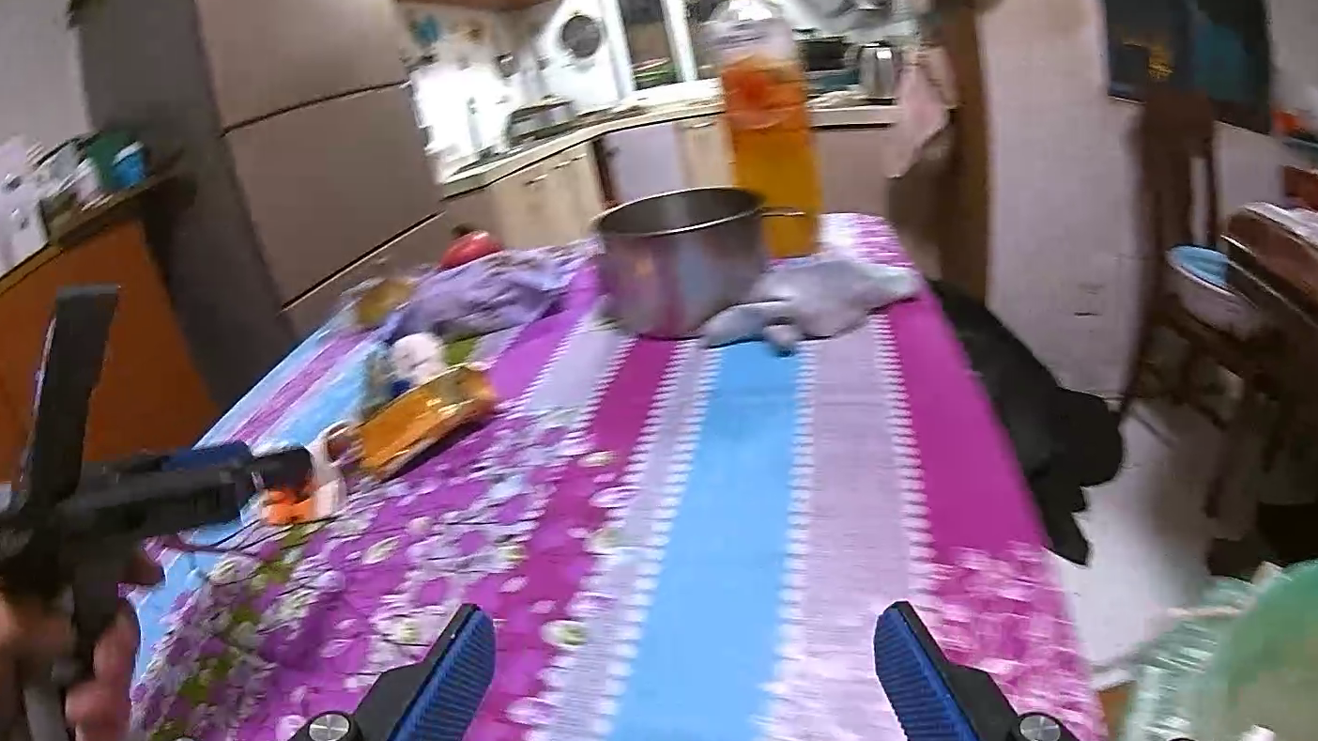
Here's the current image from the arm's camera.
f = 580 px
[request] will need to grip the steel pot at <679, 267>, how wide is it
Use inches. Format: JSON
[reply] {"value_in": 5.2}
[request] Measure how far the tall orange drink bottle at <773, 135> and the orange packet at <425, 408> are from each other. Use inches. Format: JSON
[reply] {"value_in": 15.1}
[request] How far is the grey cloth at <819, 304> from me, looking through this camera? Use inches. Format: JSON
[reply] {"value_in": 15.3}
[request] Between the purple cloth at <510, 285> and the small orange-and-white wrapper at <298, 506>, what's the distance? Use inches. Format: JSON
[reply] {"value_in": 10.9}
